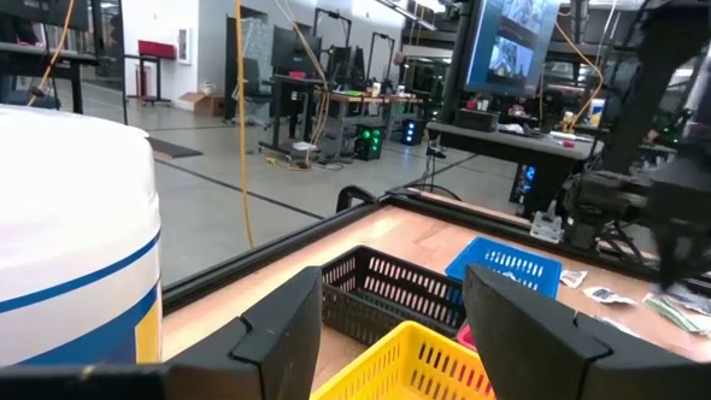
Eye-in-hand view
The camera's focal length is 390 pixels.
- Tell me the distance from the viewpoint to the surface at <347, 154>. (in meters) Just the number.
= 5.40
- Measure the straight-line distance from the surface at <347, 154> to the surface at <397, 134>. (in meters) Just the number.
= 1.21
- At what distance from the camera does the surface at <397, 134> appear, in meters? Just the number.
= 6.24
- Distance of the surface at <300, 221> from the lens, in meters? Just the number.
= 2.98
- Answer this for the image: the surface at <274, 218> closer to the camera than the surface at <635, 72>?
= no
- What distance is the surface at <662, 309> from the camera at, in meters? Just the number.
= 0.53
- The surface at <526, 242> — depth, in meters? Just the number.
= 0.71
